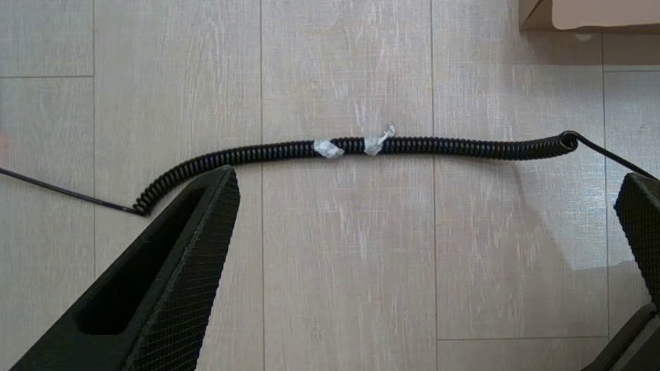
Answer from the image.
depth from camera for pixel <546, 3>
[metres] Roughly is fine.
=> ~0.52 metres.
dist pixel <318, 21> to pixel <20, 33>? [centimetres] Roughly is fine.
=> ~38 centimetres.
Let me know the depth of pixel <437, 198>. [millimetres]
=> ~614 millimetres.
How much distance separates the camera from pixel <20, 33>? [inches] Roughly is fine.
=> ~27 inches.
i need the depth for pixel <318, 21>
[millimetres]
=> ~649 millimetres.
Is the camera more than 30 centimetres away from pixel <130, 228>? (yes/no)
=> Yes.
